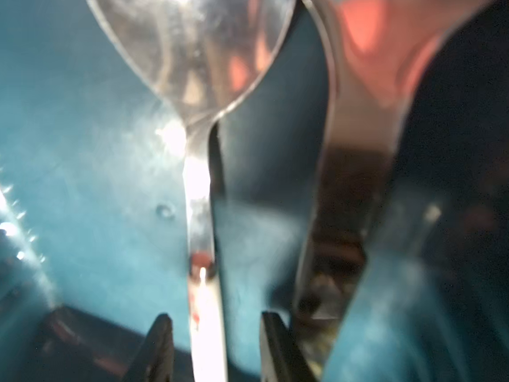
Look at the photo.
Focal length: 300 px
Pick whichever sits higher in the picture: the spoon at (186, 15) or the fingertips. the spoon at (186, 15)
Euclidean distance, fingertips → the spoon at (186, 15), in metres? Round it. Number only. 0.09
